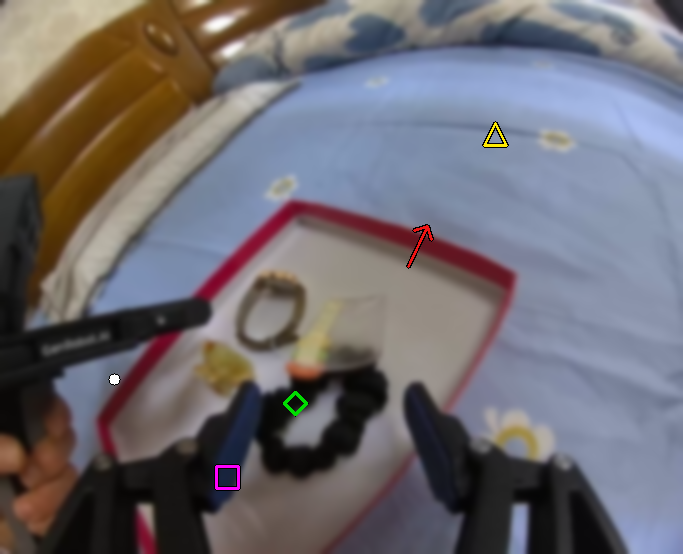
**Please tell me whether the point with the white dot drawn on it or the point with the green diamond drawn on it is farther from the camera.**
The point with the white dot drawn on it.

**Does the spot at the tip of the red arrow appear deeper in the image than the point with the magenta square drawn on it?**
Yes.

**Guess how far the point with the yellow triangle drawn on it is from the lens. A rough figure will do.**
Approx. 27 cm.

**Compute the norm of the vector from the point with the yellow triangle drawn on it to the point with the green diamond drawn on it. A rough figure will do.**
Approx. 32 cm.

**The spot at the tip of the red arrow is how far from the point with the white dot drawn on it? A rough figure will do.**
Approx. 35 cm.

